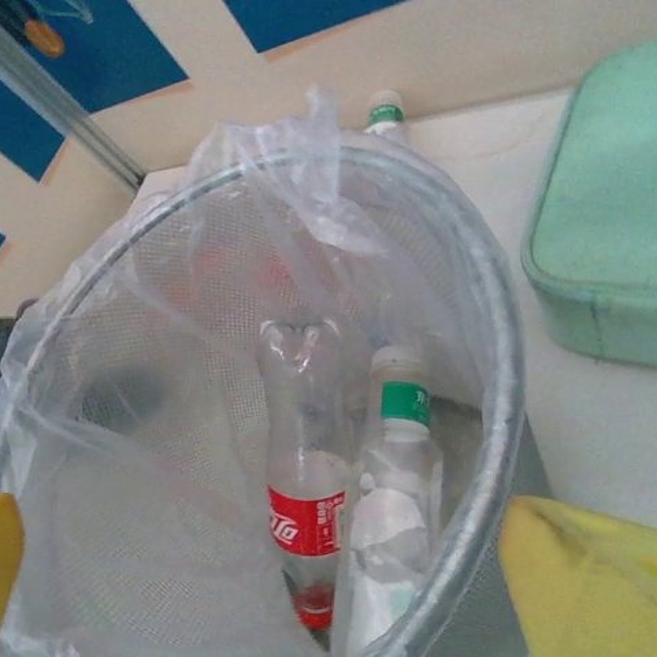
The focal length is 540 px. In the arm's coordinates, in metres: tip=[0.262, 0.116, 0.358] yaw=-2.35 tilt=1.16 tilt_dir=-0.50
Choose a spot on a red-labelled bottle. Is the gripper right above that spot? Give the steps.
Red-labelled bottle: at (307, 466)
Going straight down, the gripper lands at: (531, 640)
Gap right in the image ≈ -0.110 m
Gap up in the image ≈ 0.106 m
Image right, in the arm's axes = (cos(yaw), sin(yaw)) = (cos(-2.35), sin(-2.35)) = (-0.703, -0.711)
Image up, in the arm's axes = (-sin(yaw), cos(yaw)) = (0.711, -0.703)
Move = gap right * image right + gap up * image up = -0.110 * (-0.703, -0.711) + 0.106 * (0.711, -0.703) = (0.153, 0.004) m
Goal = tip + move = (0.262, 0.116) + (0.153, 0.004) = (0.415, 0.120) m
Length of the move = sqrt(0.153^2 + 0.004^2) = 0.153 m
Lined up (within 0.02 m)? 0.153 >= 0.02, so no
